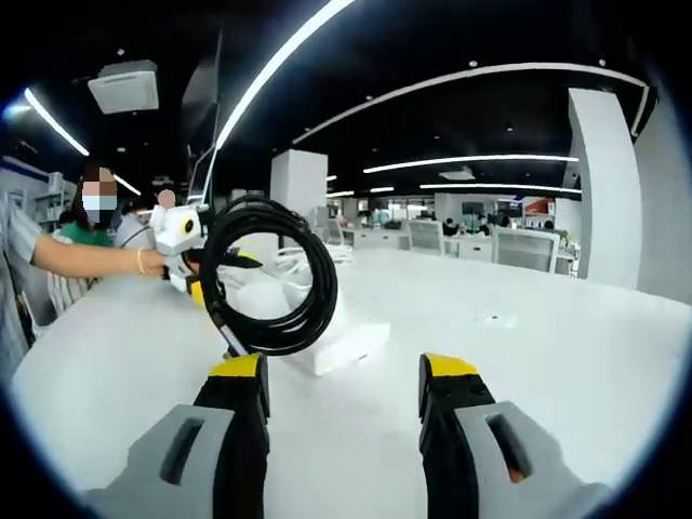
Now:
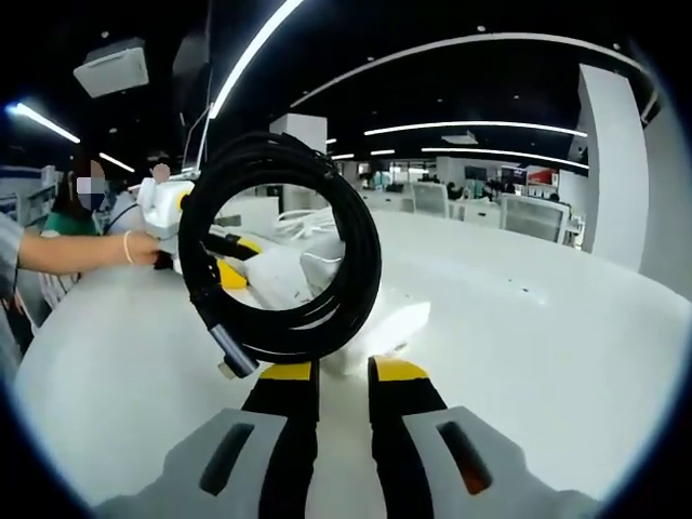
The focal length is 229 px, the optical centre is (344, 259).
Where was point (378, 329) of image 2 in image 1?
[341, 341]
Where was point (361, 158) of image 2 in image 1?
[361, 195]
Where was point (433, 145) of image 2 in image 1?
[431, 182]
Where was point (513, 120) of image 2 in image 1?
[507, 153]
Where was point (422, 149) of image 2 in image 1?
[420, 186]
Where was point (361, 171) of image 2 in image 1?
[361, 208]
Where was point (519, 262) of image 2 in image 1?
[497, 290]
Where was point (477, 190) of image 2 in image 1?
[474, 225]
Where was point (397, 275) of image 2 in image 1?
[374, 303]
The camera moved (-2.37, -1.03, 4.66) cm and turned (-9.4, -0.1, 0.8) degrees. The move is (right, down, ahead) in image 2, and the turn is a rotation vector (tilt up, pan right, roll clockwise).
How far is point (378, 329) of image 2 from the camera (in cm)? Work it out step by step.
Match in image 1: (341, 341)
Lens distortion: small
With the camera's turn undone = (341, 341) rotated by (9.4, 0.1, -0.8) degrees = (342, 301)
Disparity in x = 342 - 378 = -36 px
Pixels from centre = 342 - 344 = -2 px
Depth = (focal length * move right - pixels from centre * move ahead) / disparity = (229 * (-2.37) - (-2) * 4.66) / (-36) = (-542.73 - (-9.32)) / (-36) = -533.41 / (-36) = 14.8 cm
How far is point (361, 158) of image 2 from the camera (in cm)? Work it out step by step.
Match in image 1: (361, 195)
Lens distortion: too large to triangulate
Depth by eye ~ 500.7 cm
